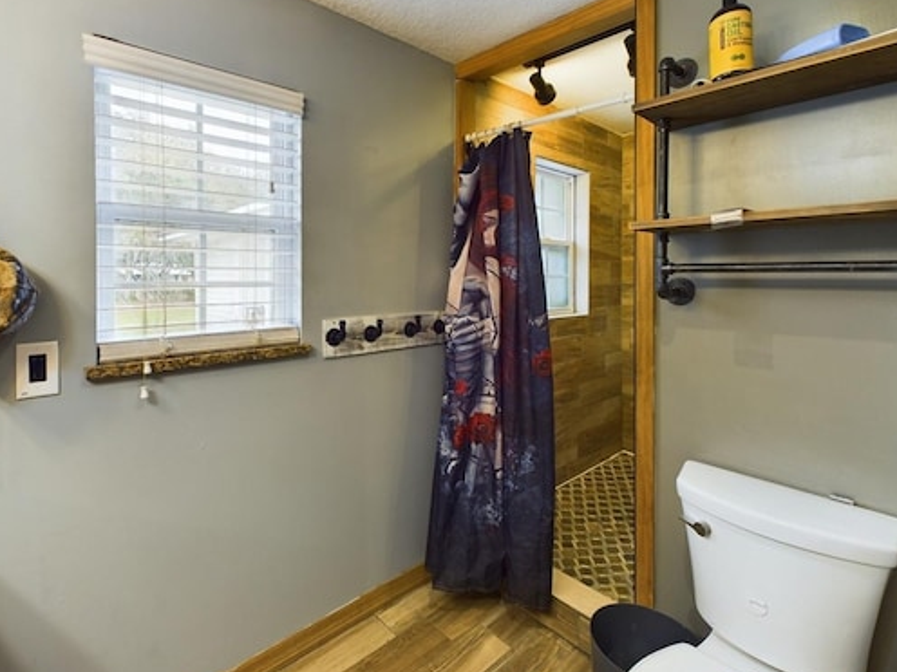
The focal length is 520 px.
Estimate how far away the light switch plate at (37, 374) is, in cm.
124.2
